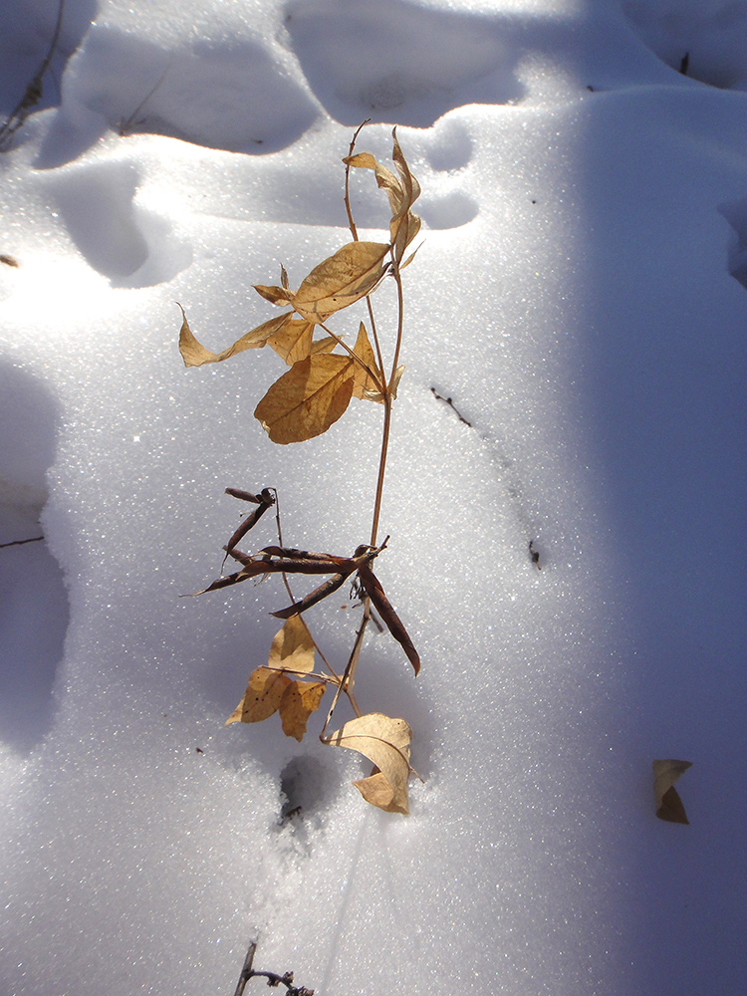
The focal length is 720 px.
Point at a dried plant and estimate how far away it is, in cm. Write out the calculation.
Position in the image: (309, 419)
Endpoints: (359, 130), (364, 798)
Size in the image = √((364 − 359)² + (798 − 130)²) = 668 px
Real size ≈ 23.4 cm
Distance from the camera = focal length × real size ÷ size in the image = 720 × 23.4 ÷ 668 = 25.2 cm
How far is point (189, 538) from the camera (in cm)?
34.8
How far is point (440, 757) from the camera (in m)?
0.320
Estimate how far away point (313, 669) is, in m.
0.321
